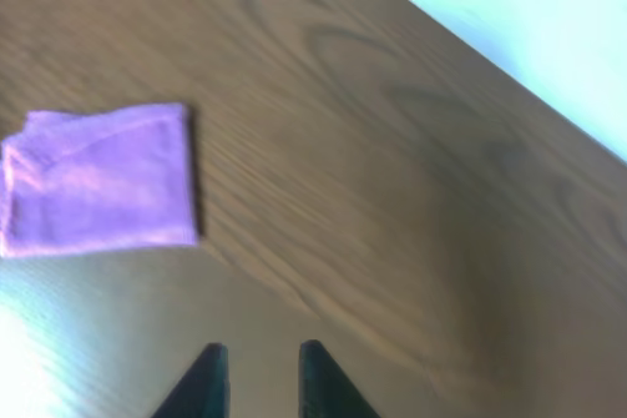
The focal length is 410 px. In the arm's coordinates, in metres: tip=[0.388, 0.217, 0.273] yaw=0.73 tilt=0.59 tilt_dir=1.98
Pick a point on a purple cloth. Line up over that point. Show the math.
Purple cloth: at (85, 182)
Where the gripper would land: (196, 300)
Gap right in the image ≈ -0.101 m
Gap up in the image ≈ 0.103 m
Image right, in the arm's axes = (cos(yaw), sin(yaw)) = (cos(0.73), sin(0.73)) = (0.745, 0.667)
Image up, in the arm's axes = (-sin(yaw), cos(yaw)) = (-0.667, 0.745)
Move = gap right · image right + gap up · image up = -0.101 · (0.745, 0.667) + 0.103 · (-0.667, 0.745) = (-0.144, 0.009) m
Goal = tip + move = (0.388, 0.217) + (-0.144, 0.009) = (0.244, 0.226) m
Length of the move = √((-0.144)² + 0.009²) = 0.144 m
Lined up before the move (within 0.02 m)? 0.144 ≥ 0.02, so no
